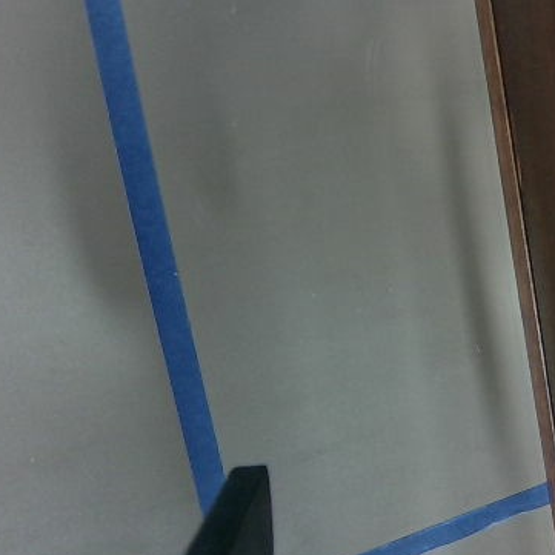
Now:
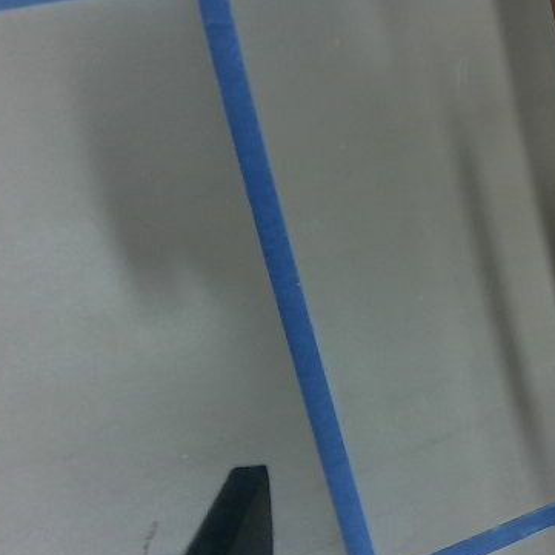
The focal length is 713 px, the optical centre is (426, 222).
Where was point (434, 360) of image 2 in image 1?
[325, 363]
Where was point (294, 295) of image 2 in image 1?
[170, 286]
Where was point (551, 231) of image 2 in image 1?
[460, 231]
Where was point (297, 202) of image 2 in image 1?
[179, 182]
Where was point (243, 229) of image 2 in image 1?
[114, 209]
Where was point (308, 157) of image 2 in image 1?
[194, 134]
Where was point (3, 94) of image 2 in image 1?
out of view
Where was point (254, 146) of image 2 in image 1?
[132, 118]
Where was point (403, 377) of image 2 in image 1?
[290, 380]
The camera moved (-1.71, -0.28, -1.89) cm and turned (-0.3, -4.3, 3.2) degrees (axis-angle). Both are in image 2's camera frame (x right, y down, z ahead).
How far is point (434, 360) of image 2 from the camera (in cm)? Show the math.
Match in image 1: (325, 363)
Lens distortion: small
Corrected for the turn = (325, 363) rotated by (0.3, 4.3, -3.2) degrees = (387, 362)
Shift in x = 387 - 434 = -47 px
Pixels from centre = 387 - 426 = -39 px
Depth = (focal length × move right - pixels from centre × move ahead) / shift = (713 × (-1.71) - (-39) × (-1.89)) / (-47) = (-1219.23 - 73.71) / (-47) = -1292.94 / (-47) = 27.5 cm
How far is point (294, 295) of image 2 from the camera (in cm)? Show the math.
Match in image 1: (170, 286)
Lens distortion: small
Corrected for the turn = (170, 286) rotated by (0.3, 4.3, -3.2) degrees = (233, 293)
Shift in x = 233 - 294 = -61 px
Pixels from centre = 233 - 426 = -193 px
Depth = (focal length × move right - pixels from centre × move ahead) / shift = (713 × (-1.71) - (-193) × (-1.89)) / (-61) = (-1219.23 - 364.77) / (-61) = -1584 / (-61) = 26.0 cm
